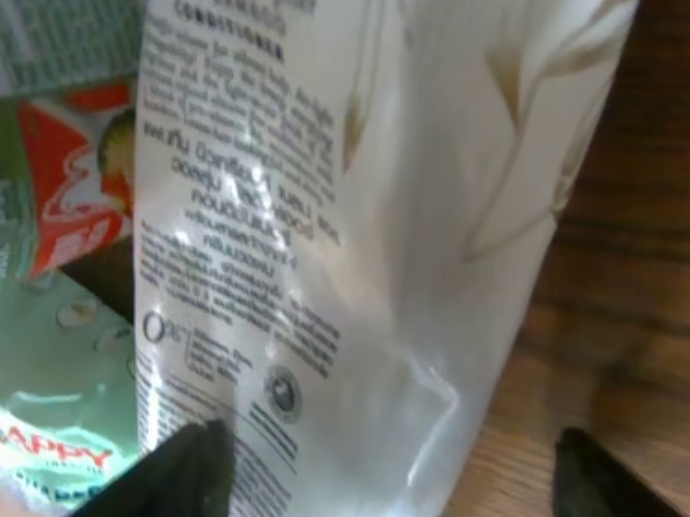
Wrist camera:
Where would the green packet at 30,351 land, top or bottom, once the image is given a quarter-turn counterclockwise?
Bottom.
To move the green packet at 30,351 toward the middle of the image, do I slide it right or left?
Right.
